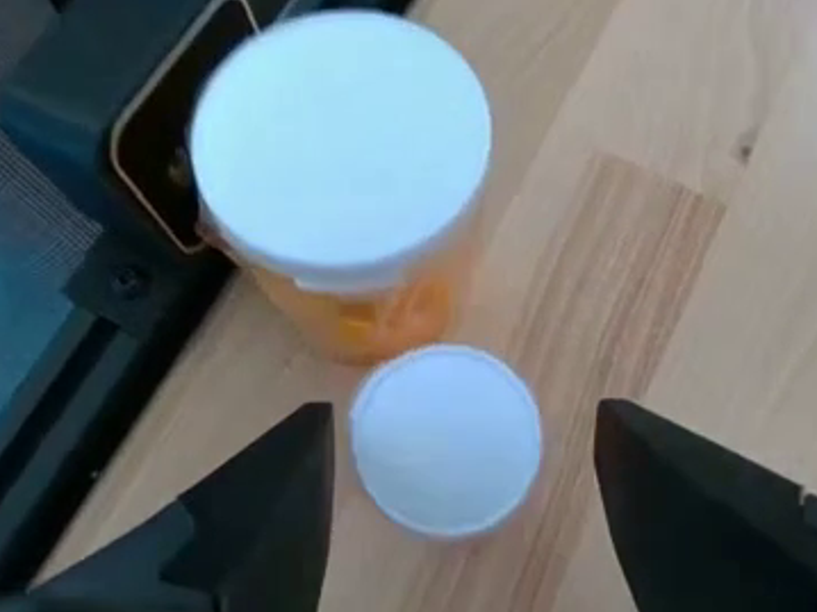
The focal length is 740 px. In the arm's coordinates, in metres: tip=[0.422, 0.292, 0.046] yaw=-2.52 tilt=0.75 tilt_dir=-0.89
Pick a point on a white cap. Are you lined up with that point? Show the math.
White cap: pixel (447, 440)
Going straight down, the gripper lands at: (480, 432)
Gap right in the picture ~ -0.005 m
Gap up in the picture ~ -0.004 m
Picture right, in the arm's axes = (cos(yaw), sin(yaw)) = (cos(-2.52), sin(-2.52)) = (-0.813, -0.582)
Picture up, in the arm's axes = (-sin(yaw), cos(yaw)) = (0.582, -0.813)
Move = gap right * picture right + gap up * picture up = -0.005 * (-0.813, -0.582) + (-0.004) * (0.582, -0.813) = (0.002, 0.006) m
New position = tip + move = (0.422, 0.292) + (0.002, 0.006) = (0.424, 0.298) m
Distance to move = sqrt(0.002**2 + 0.006**2) = 0.006 m
Lined up (within 0.02 m)? 0.006 < 0.02, so yes
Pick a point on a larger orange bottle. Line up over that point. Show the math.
Larger orange bottle: pixel (349, 155)
Going straight down, the gripper lands at: (480, 432)
Gap right in the picture ~ -0.019 m
Gap up in the picture ~ 0.038 m
Picture right, in the arm's axes = (cos(yaw), sin(yaw)) = (cos(-2.52), sin(-2.52)) = (-0.813, -0.582)
Picture up, in the arm's axes = (-sin(yaw), cos(yaw)) = (0.582, -0.813)
Move = gap right * picture right + gap up * picture up = -0.019 * (-0.813, -0.582) + 0.038 * (0.582, -0.813) = (0.038, -0.020) m
New position = tip + move = (0.422, 0.292) + (0.038, -0.020) = (0.460, 0.272) m
Distance to move = sqrt(0.038**2 + (-0.020)**2) = 0.043 m
Lined up before moving (within 0.02 m)? 0.043 >= 0.02, so no
